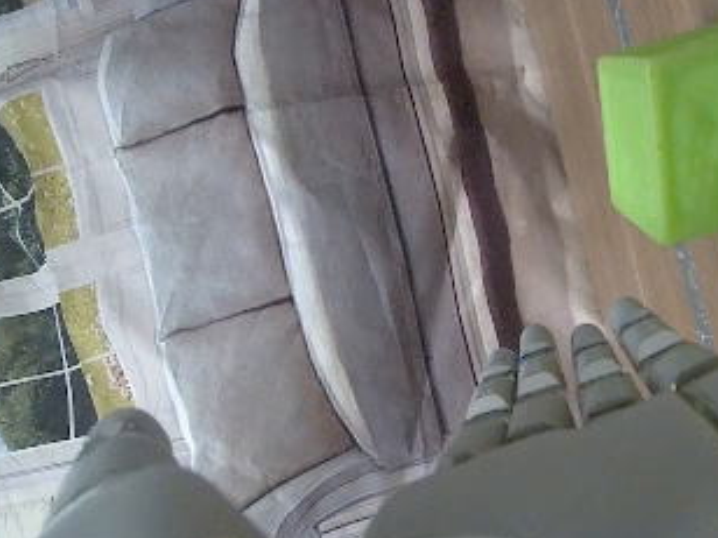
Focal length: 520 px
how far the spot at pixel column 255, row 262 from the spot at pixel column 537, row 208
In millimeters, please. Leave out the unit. 299
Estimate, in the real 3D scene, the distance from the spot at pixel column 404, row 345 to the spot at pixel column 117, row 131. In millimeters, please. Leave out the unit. 360
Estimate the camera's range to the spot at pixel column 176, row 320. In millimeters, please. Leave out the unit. 591
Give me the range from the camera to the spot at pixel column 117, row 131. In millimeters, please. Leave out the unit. 621
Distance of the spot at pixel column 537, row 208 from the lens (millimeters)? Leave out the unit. 539
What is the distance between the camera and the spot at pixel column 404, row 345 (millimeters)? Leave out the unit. 560
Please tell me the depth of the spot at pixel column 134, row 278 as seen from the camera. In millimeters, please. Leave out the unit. 615
